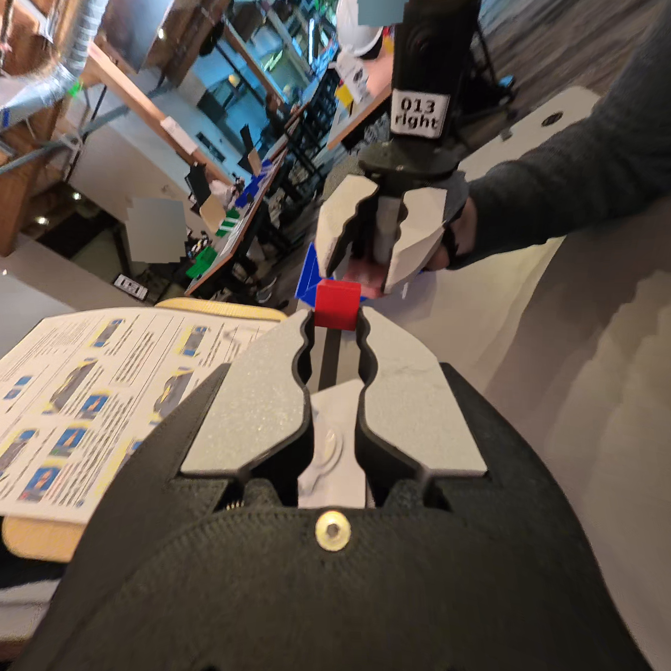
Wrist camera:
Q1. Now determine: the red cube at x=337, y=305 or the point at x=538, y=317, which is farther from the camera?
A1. The point at x=538, y=317

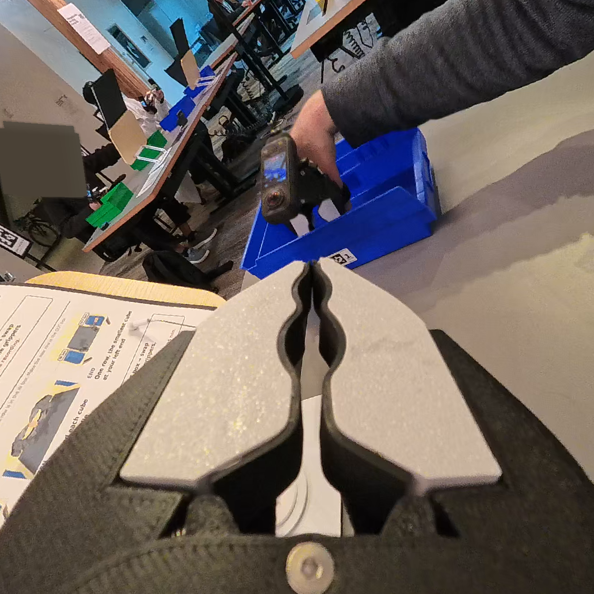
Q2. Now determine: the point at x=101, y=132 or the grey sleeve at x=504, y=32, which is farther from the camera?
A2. The point at x=101, y=132

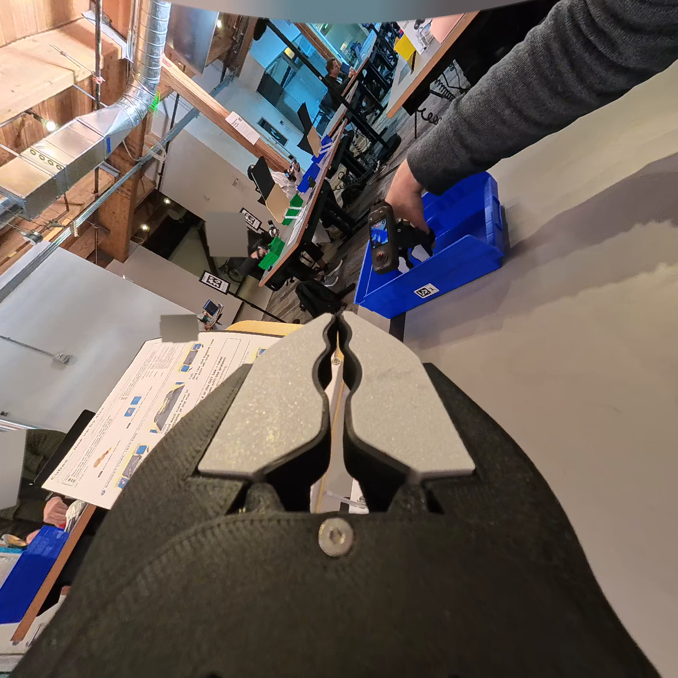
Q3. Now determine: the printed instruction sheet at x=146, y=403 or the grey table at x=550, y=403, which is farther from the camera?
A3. The printed instruction sheet

